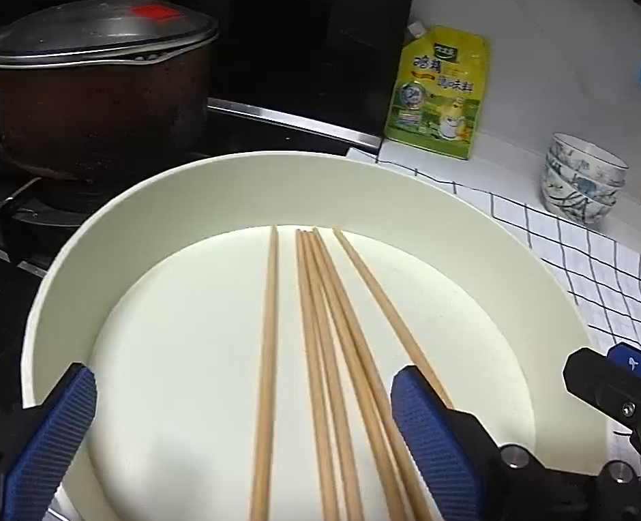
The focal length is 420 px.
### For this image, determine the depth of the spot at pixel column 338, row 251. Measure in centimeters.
29.6 centimeters

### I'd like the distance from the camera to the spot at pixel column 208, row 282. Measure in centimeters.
25.0 centimeters

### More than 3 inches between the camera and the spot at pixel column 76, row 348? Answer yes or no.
Yes

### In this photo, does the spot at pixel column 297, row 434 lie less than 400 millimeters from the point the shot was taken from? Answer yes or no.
Yes

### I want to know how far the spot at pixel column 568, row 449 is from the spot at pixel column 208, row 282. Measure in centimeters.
23.3 centimeters

